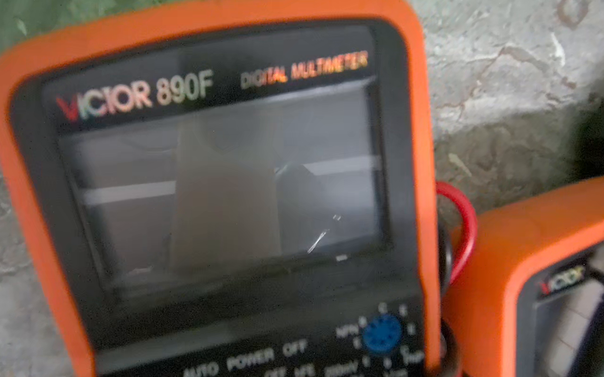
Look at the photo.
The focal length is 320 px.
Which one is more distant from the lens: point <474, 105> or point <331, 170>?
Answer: Point <474, 105>.
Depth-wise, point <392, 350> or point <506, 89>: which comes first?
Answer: Point <392, 350>.
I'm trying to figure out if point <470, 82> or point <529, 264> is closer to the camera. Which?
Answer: Point <529, 264>.
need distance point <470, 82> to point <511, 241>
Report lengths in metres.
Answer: 0.056 m.
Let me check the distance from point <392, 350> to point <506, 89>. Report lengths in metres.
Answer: 0.103 m.
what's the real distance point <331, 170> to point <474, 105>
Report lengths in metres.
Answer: 0.086 m.
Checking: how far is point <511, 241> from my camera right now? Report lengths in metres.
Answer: 0.091 m.
